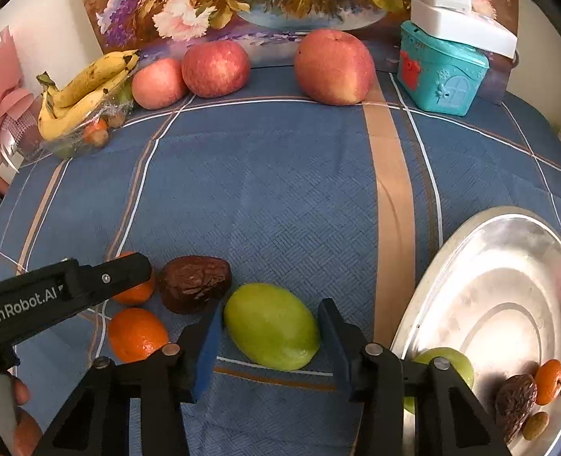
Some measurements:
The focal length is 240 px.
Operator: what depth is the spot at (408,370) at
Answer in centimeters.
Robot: 6.6 cm
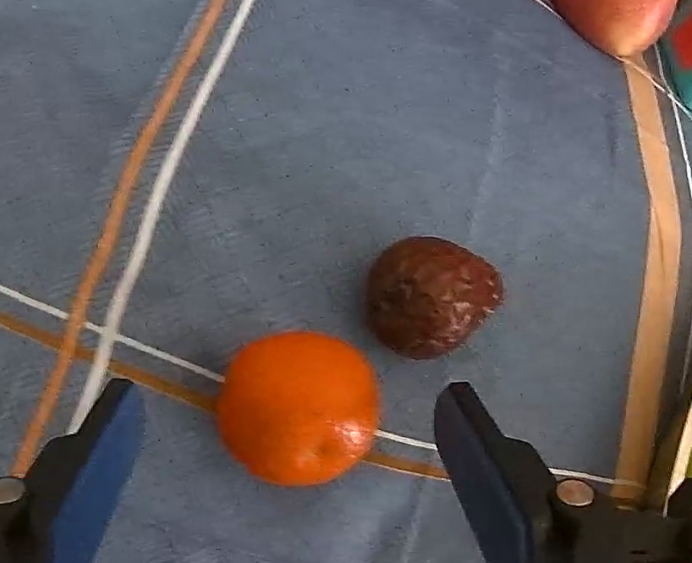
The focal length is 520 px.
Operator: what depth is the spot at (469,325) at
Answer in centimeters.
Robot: 14.2 cm
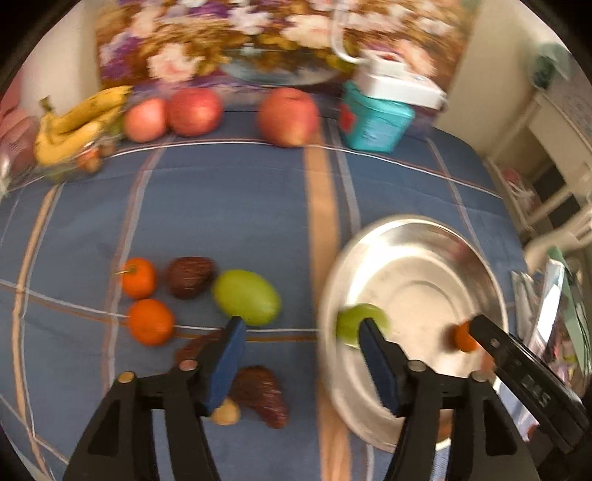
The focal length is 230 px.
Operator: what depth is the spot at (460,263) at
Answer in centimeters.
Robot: 21.9 cm
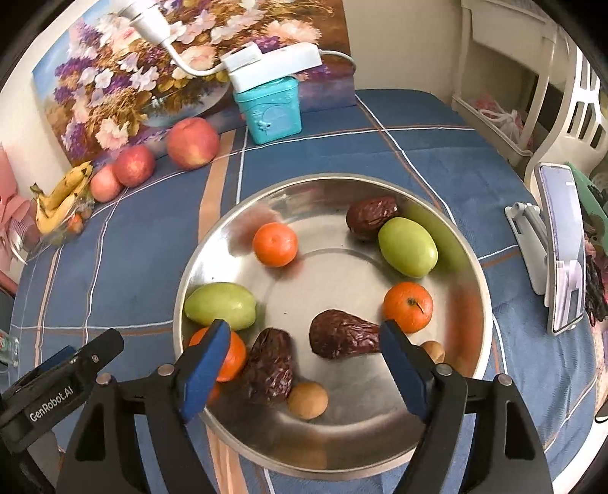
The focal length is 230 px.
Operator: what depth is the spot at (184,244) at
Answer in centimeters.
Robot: 22.0 cm
